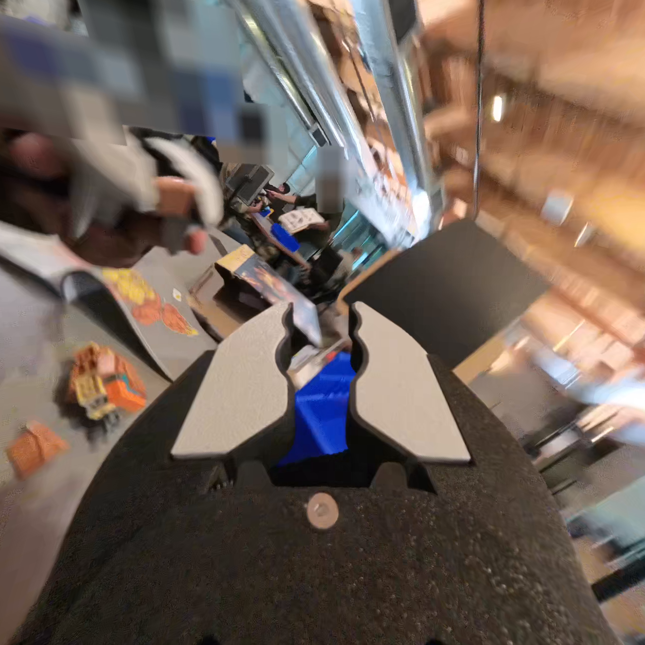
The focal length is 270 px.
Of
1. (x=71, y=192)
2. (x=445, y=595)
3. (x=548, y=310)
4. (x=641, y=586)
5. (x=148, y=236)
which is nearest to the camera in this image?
(x=445, y=595)

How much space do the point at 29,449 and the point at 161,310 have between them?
0.644 feet

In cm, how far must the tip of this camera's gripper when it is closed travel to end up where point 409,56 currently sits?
364.9

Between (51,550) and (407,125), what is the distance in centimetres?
407.0

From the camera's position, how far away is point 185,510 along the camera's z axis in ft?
0.162

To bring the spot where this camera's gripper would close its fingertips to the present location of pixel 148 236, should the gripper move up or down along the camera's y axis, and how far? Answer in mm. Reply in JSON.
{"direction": "up", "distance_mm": 53}

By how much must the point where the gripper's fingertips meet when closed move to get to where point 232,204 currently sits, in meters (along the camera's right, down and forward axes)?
(-0.732, -0.953, 2.053)

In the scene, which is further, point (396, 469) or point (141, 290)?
point (141, 290)

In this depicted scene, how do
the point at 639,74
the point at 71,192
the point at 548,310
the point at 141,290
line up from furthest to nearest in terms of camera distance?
the point at 548,310
the point at 639,74
the point at 141,290
the point at 71,192

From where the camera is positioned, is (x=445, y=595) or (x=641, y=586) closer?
(x=445, y=595)

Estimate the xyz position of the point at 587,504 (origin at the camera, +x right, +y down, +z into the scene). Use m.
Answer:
(4.321, 2.962, 4.414)

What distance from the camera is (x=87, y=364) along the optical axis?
0.225m

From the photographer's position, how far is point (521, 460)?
0.063 metres

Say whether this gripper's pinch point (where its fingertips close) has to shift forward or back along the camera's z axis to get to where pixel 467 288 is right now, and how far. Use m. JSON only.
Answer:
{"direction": "forward", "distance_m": 0.482}

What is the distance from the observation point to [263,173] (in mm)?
1994

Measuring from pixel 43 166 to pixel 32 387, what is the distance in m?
0.174

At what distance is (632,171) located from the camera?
2.476 meters

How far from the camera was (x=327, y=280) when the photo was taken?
4.264 m

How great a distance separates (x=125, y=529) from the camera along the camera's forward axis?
50mm

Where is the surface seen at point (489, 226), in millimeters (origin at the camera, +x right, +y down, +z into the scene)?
(2680, -1547, 4348)

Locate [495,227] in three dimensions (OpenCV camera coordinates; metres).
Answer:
(2.732, -1.506, 4.278)

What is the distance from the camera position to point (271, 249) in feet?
15.090

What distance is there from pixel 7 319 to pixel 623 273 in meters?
5.196

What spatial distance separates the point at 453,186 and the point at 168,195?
18.414 ft

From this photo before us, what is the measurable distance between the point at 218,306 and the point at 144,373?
249 millimetres

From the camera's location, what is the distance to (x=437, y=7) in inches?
100.87

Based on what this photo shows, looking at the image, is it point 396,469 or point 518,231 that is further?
point 518,231
